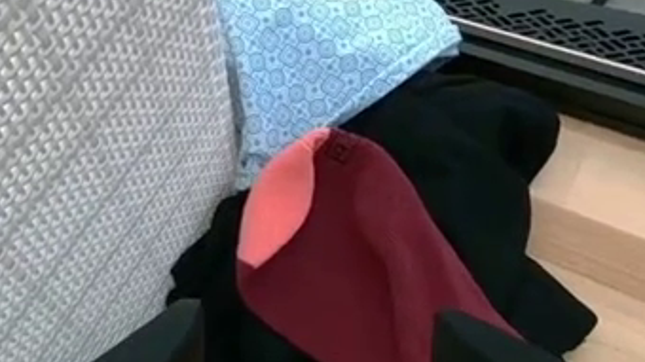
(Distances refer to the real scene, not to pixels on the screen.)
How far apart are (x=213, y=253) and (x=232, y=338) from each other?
3.9cm

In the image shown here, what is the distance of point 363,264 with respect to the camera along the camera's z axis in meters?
0.22

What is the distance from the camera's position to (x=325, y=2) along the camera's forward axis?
260mm

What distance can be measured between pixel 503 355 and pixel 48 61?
0.12m

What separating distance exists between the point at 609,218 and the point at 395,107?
0.11 m

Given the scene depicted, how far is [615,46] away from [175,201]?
521 millimetres

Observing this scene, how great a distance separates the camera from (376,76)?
258 mm

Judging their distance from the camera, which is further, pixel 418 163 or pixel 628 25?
pixel 628 25

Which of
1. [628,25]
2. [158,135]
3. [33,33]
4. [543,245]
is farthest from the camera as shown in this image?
[628,25]

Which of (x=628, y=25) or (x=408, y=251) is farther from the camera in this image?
(x=628, y=25)

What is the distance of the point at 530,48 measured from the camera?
0.32 m

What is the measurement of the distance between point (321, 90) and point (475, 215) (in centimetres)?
7.8

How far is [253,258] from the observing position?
0.23m

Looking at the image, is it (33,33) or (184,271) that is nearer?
(33,33)

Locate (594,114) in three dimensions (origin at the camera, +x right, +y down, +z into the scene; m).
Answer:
(0.127, -0.031, 0.306)

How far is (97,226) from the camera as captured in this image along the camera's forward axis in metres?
0.19

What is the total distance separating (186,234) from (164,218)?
0.078 feet

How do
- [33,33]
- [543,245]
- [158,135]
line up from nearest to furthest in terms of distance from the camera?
[33,33]
[158,135]
[543,245]

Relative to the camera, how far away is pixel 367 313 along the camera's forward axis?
0.703ft

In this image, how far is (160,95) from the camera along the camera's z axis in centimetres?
19.7

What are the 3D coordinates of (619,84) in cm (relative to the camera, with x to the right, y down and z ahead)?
(13.8, -4.5, 30.5)

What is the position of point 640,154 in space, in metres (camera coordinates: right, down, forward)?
(0.144, -0.011, 0.296)

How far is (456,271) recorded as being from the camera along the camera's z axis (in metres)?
0.21
